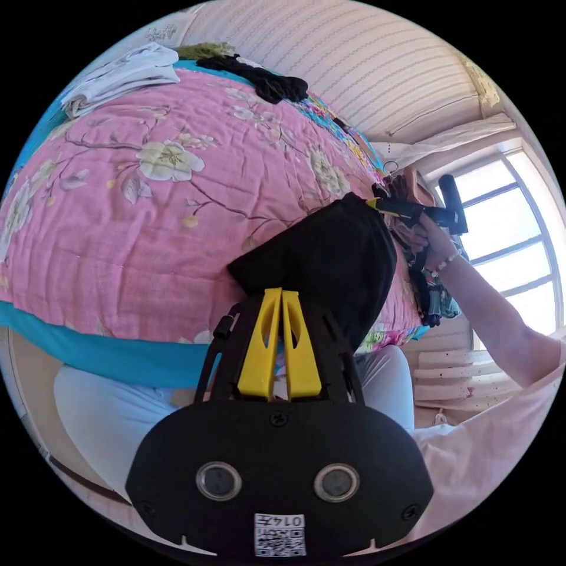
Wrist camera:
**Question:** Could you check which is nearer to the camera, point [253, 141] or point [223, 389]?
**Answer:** Point [223, 389]

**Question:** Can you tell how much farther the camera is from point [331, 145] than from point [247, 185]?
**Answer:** 22.6cm

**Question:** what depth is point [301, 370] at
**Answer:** 6.7cm

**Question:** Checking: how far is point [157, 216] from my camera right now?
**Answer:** 12.3cm

